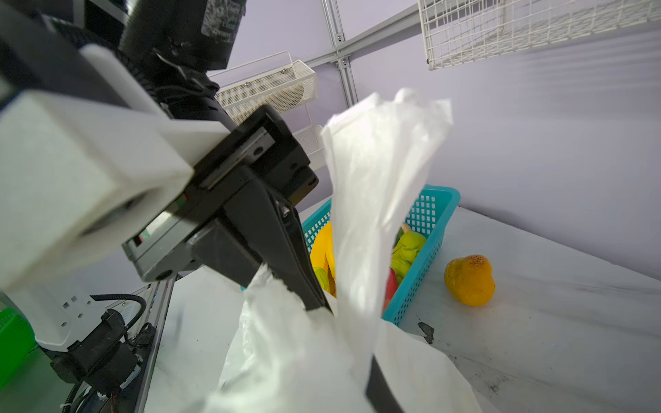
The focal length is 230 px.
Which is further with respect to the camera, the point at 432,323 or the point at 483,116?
the point at 483,116

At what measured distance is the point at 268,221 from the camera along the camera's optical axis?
10.8cm

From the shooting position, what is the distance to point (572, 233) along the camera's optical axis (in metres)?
0.383

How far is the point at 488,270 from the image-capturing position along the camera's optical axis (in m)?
0.314

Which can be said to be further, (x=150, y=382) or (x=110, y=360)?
(x=150, y=382)

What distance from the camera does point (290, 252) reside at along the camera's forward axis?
0.360 feet

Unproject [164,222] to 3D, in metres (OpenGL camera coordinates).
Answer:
(-0.077, -0.010, -0.111)

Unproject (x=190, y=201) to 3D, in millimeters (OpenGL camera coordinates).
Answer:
(-64, -1, -110)

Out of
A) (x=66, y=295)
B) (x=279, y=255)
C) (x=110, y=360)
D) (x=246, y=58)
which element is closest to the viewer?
(x=279, y=255)

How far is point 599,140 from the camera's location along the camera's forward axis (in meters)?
0.312

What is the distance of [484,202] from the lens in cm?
50.6

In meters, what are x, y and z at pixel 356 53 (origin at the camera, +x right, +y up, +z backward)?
(0.088, 0.402, -0.682)

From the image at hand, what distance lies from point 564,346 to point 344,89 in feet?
2.428

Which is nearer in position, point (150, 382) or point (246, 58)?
point (150, 382)

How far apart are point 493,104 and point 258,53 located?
0.581m

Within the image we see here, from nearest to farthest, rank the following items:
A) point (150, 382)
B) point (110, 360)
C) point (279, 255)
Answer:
point (279, 255) → point (110, 360) → point (150, 382)

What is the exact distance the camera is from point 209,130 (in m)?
0.099

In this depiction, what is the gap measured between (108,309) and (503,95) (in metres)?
0.746

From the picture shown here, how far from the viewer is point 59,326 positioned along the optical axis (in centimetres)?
32.9

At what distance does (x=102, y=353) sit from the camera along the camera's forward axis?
0.373 meters

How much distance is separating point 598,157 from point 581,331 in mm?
218

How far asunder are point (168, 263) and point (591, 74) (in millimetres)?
487

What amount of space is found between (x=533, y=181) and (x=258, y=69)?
68.2 centimetres
